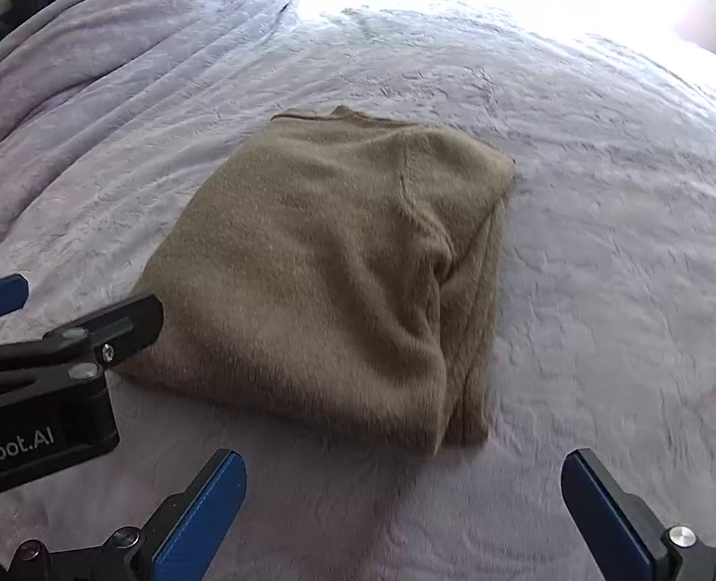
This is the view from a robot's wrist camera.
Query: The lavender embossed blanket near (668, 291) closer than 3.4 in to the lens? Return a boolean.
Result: false
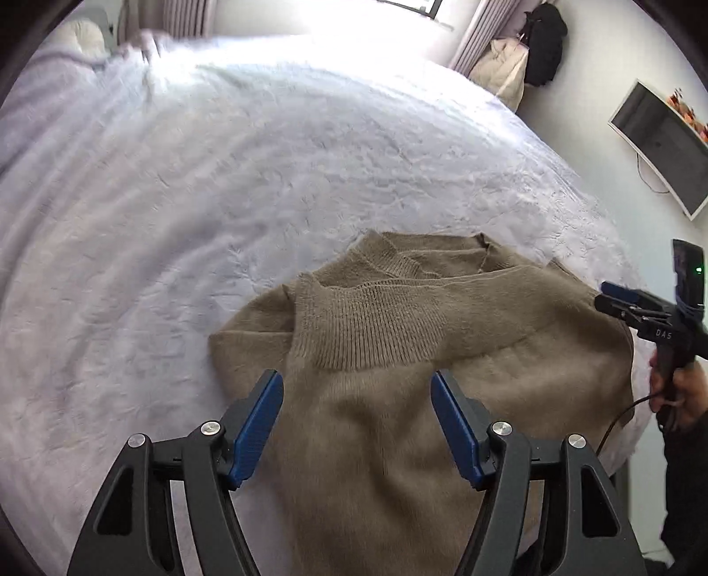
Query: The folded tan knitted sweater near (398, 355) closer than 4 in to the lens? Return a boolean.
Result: false
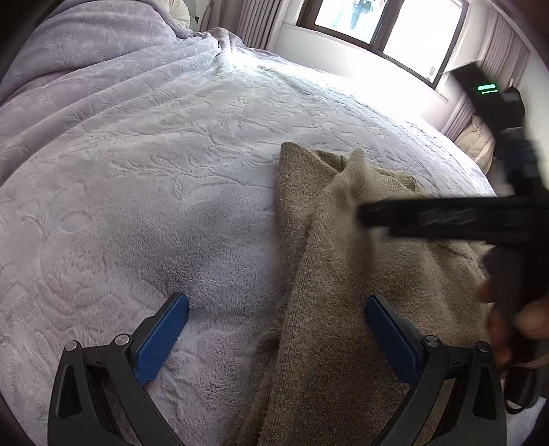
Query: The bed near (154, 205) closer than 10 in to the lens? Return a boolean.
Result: true
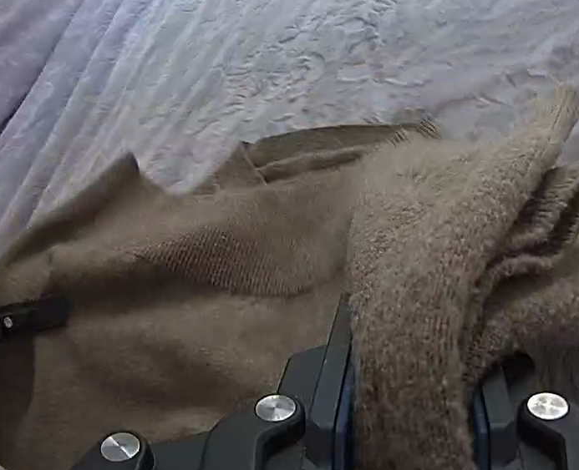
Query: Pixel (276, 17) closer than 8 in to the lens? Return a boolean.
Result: false
